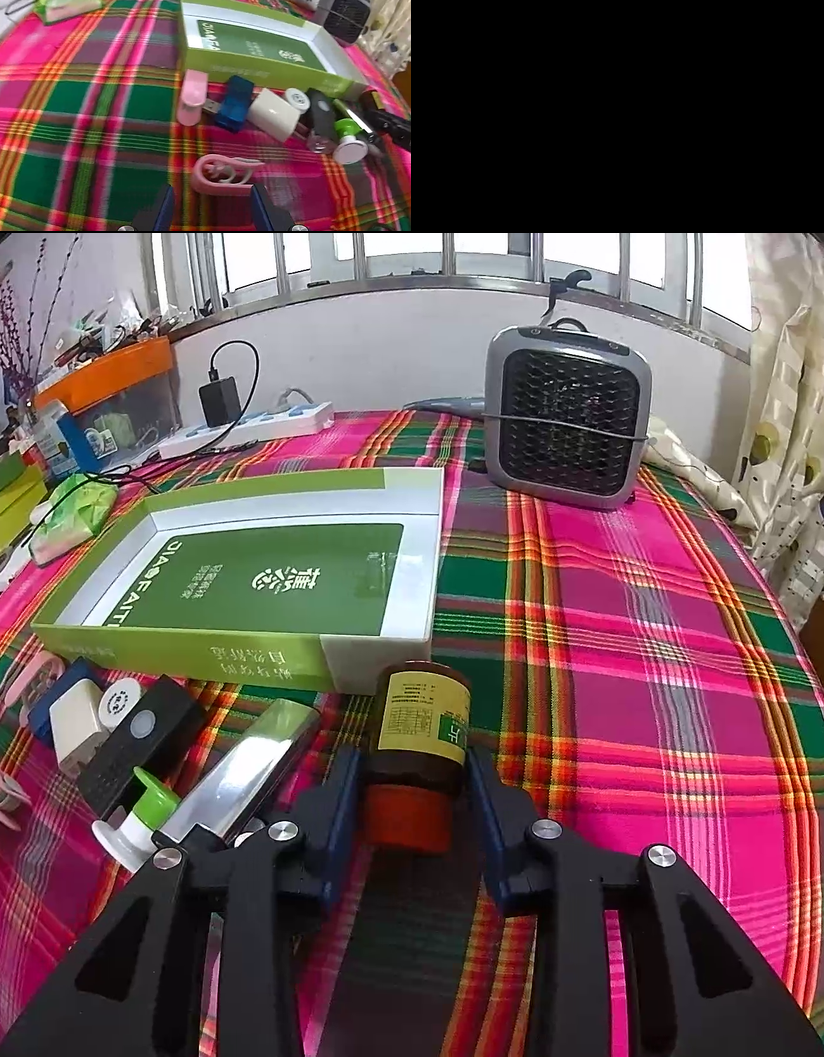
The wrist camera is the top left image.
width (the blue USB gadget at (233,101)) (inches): 0.8
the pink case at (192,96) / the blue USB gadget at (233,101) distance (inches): 1.4
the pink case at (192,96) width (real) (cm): 1.8
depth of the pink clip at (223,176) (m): 0.138
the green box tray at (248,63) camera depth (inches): 7.1
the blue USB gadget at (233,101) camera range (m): 0.168
